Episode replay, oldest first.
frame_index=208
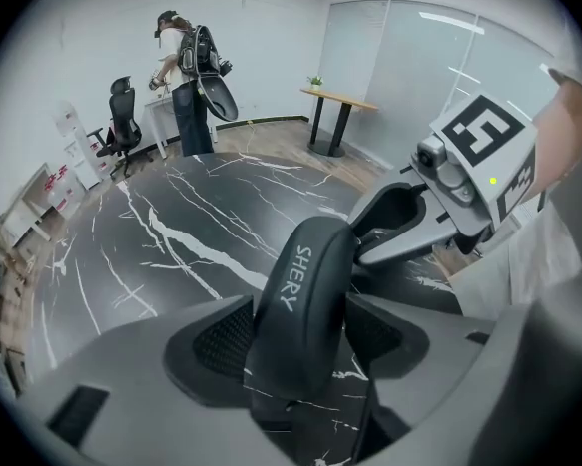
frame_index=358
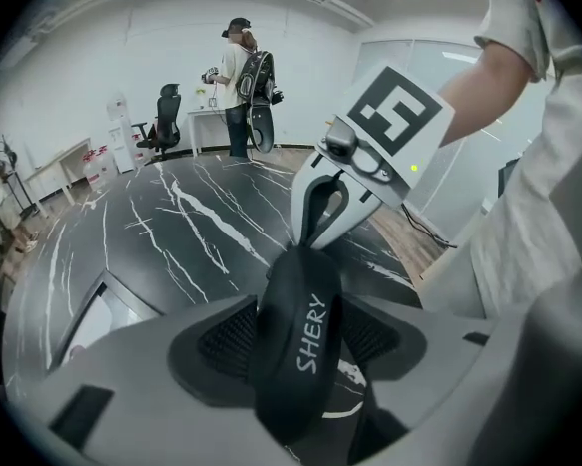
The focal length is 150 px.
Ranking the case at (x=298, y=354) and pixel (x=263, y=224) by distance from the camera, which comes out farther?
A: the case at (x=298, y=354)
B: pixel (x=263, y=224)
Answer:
B
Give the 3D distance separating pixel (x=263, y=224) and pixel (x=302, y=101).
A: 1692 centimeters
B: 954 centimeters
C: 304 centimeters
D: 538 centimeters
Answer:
C
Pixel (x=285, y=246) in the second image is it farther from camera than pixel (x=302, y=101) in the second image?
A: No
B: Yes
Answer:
A
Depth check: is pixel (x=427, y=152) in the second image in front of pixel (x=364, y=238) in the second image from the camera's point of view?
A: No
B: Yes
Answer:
B
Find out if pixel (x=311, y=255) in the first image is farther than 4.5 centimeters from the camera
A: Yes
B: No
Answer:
A
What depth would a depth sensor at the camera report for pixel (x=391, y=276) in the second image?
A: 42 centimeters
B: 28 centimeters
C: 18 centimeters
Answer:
C
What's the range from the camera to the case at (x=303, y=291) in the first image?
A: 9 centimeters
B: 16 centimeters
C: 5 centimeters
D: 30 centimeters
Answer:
A
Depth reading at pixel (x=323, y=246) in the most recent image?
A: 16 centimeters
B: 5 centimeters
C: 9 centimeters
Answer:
A
